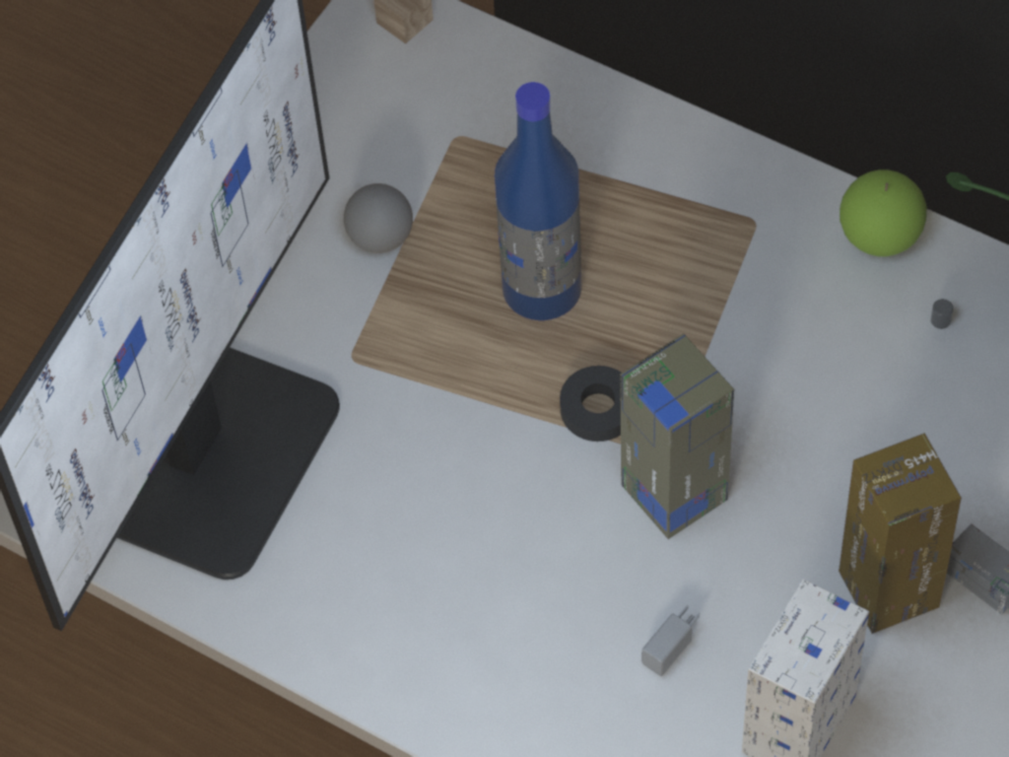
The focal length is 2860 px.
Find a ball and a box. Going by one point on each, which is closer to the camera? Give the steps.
Ball: at (377, 218), depth ~ 270.2 cm
Box: at (676, 435), depth ~ 242.8 cm
Depths: 242.8 < 270.2
Answer: box
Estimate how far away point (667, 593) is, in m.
2.55
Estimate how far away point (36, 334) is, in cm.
347.4
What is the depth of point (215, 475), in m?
2.62
